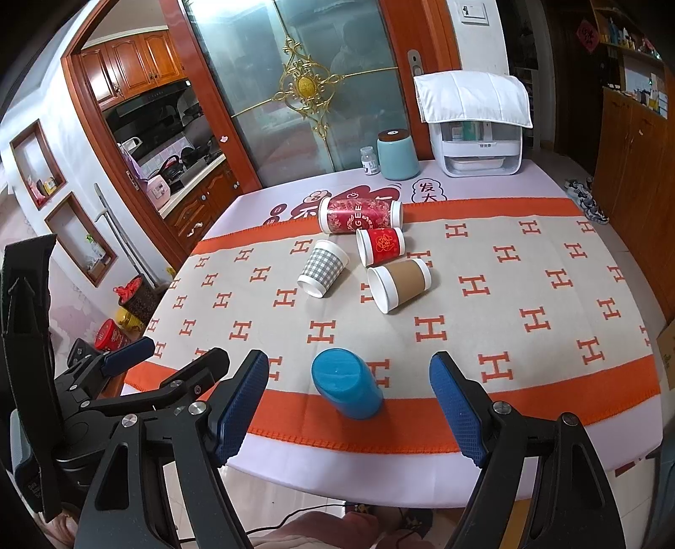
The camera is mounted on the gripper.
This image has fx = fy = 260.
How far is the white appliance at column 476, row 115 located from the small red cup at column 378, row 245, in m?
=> Approx. 0.422 m
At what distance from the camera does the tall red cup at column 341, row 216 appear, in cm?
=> Approx. 52.1 cm
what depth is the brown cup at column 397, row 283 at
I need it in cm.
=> Approx. 37.2 cm
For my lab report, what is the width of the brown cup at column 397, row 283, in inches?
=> Approx. 2.4 in
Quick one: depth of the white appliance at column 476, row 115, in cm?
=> Approx. 45.9 cm
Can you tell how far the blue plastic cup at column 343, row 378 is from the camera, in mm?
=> Approx. 254 mm
